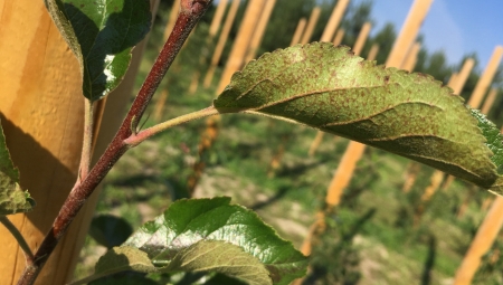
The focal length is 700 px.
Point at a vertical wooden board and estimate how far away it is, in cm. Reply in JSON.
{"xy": [344, 172], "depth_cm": 404.3}
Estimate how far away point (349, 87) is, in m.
1.709
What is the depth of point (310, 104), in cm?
172.2
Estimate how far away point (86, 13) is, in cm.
177.8
